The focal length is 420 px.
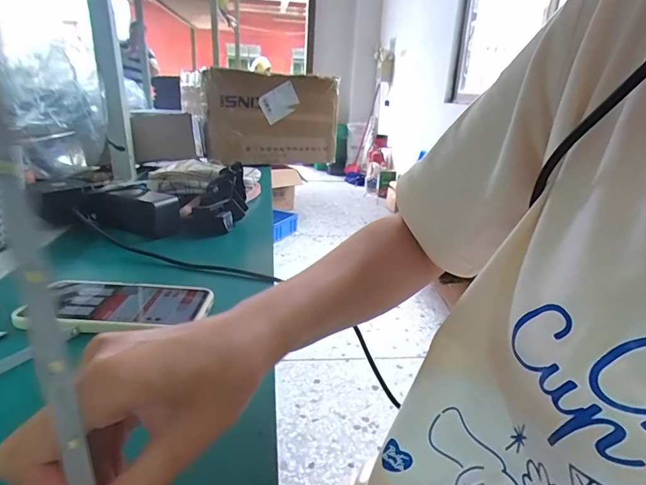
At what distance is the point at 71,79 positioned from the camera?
28.73 inches

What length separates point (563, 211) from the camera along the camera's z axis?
0.710 feet

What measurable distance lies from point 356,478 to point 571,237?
0.924ft

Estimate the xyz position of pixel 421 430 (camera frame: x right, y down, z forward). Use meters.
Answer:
(0.066, 0.126, 0.285)

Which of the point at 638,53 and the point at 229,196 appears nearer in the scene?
the point at 638,53

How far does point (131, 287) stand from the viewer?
434 mm

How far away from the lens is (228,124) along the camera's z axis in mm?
1079

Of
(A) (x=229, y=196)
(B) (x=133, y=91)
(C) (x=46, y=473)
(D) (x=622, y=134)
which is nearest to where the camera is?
(C) (x=46, y=473)

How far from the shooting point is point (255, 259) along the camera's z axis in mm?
595

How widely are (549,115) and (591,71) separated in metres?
0.03

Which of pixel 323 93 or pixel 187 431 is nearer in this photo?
pixel 187 431

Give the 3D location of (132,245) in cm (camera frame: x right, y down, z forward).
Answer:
(-24.5, 0.4, 54.8)

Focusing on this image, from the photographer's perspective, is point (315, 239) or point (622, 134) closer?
point (622, 134)

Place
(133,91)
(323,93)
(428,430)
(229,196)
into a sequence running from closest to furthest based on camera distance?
(428,430) → (229,196) → (133,91) → (323,93)

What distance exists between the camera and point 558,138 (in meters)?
0.23

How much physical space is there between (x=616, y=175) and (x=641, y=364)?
0.270 feet

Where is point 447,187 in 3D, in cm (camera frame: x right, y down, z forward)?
(8.9, -3.9, 30.5)

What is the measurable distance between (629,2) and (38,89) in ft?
2.56

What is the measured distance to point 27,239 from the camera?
57.2cm

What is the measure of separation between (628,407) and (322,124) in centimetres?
108.3

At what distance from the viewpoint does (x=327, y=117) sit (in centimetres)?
119.1

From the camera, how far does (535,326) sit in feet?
0.72

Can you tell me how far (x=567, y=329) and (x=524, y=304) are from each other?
0.103ft
